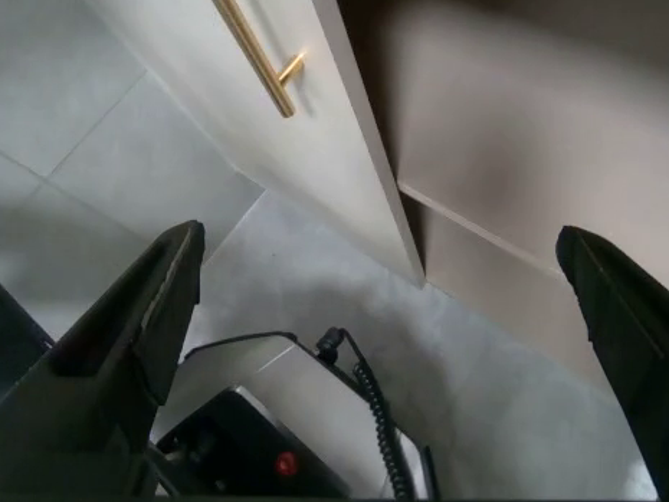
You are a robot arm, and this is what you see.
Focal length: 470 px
Input: From this vantage point, how far off is the surface at (287, 471), in inches? Digits only.
Output: 28
Input: i need the depth for the surface at (343, 386)
Measure in inches. Digits only.
Output: 28
Input: Next: the surface at (360, 430) or the surface at (102, 35), which is closer to the camera?
Output: surface at (102, 35)
Input: camera to the surface at (253, 289) longer than camera to the surface at (419, 387)? Answer yes or no.
Output: Yes
Input: How far off is the surface at (514, 345) from whoever took this picture, in inches? Digits only.
Output: 30
Input: Distance between the surface at (102, 35) and the surface at (514, 345) please
Measure in inches. Digits only.
Output: 29
Input: Judging from the image, how far is the surface at (343, 386) from the surface at (287, 471), in inches? Digits only.
Output: 6
